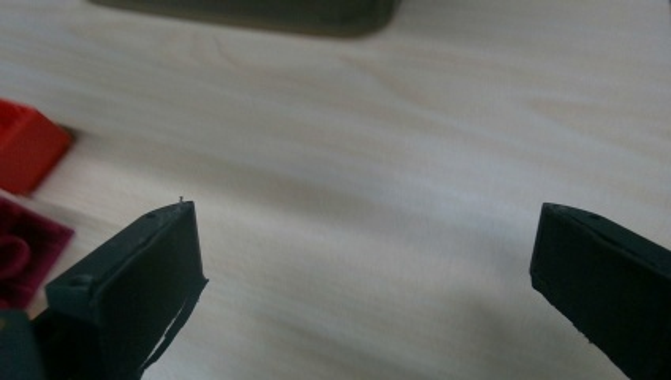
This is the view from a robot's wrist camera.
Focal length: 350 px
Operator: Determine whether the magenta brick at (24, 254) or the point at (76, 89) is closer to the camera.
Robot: The magenta brick at (24, 254)
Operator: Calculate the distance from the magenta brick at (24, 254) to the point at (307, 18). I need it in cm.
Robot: 16.3 centimeters
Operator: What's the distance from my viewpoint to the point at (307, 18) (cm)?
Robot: 18.6 centimeters
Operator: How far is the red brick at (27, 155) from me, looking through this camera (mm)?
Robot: 141 millimeters
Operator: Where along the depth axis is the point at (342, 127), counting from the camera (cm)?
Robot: 14.9 centimeters
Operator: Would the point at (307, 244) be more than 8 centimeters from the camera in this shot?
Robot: Yes
